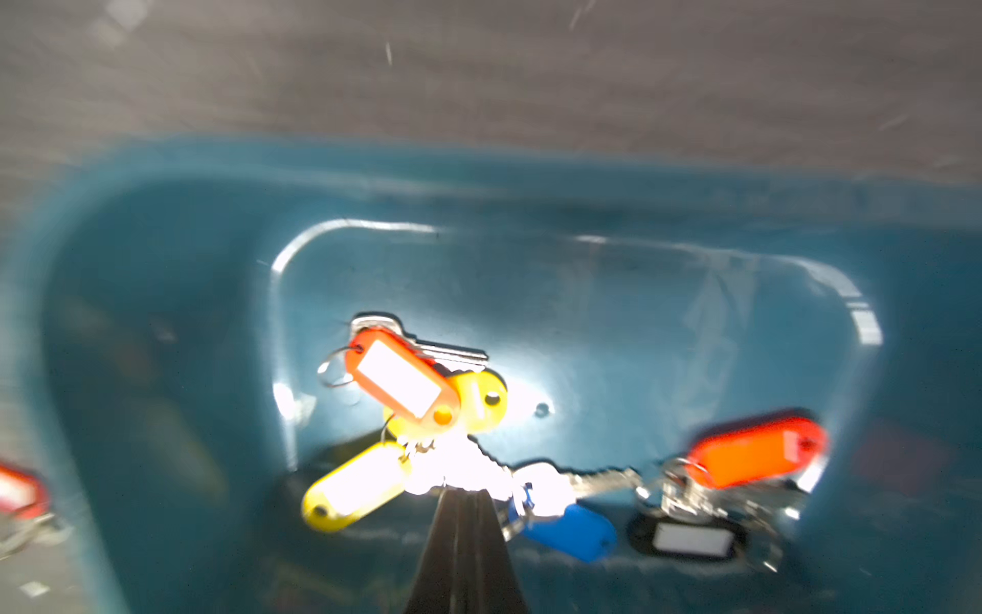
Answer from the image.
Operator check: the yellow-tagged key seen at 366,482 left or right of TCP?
Left

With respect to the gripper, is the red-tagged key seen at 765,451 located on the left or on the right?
Right

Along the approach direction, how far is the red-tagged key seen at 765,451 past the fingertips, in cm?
3.2 cm

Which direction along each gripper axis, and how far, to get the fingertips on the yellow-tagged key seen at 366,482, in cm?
Left: 4.7 cm, then down: 3.7 cm, then forward: 3.5 cm

